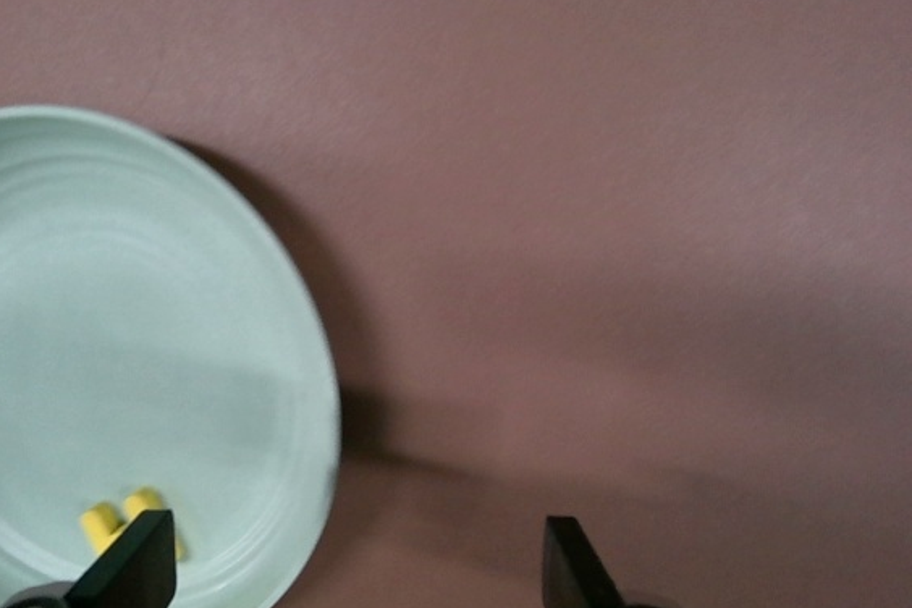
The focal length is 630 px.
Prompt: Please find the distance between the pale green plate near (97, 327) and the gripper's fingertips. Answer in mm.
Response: 133 millimetres

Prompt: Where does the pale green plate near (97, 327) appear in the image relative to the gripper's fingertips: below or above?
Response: above

